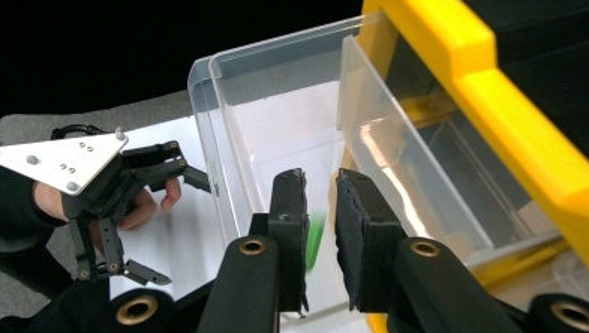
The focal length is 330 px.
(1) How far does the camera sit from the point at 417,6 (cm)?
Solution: 12.5
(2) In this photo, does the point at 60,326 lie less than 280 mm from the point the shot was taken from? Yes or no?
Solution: no
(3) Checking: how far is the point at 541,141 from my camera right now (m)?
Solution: 0.098
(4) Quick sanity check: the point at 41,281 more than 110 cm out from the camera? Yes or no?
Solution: no
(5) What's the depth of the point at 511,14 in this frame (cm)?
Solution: 11.8
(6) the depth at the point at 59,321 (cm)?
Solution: 42.5
